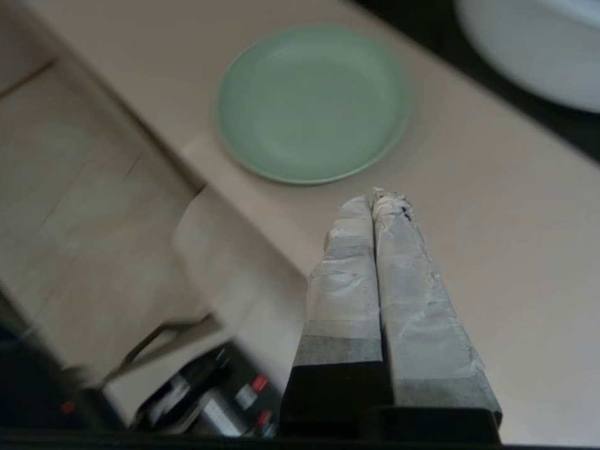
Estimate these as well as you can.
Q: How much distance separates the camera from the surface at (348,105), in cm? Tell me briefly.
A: In camera coordinates, the surface at (348,105) has a depth of 40.9 cm.
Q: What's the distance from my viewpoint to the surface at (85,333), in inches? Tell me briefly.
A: In this image, the depth of the surface at (85,333) is roughly 52.3 in.
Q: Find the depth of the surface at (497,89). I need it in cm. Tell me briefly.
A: Seen from the camera, the surface at (497,89) lies at a depth of 38.8 cm.
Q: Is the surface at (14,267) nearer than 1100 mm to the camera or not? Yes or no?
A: no
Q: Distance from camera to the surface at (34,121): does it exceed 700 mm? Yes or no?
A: yes
